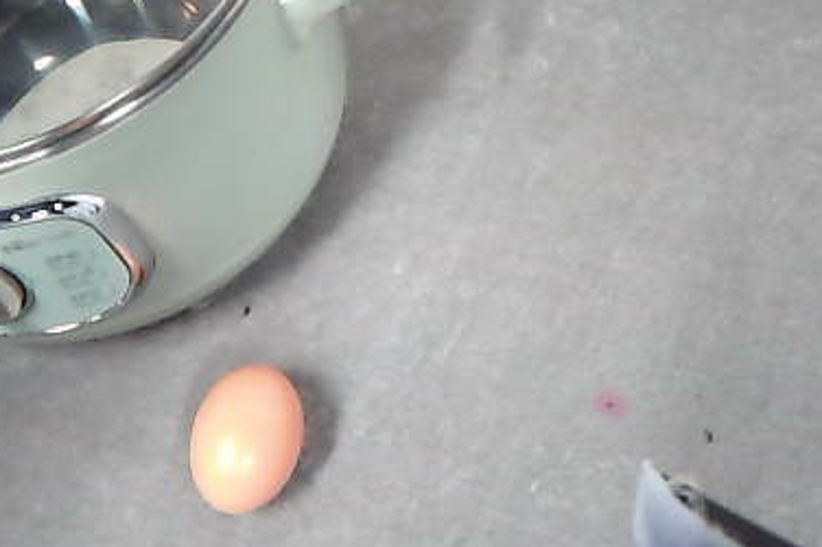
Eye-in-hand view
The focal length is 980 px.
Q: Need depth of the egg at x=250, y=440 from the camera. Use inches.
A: 14.4 in
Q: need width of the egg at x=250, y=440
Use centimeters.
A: 4.3 cm
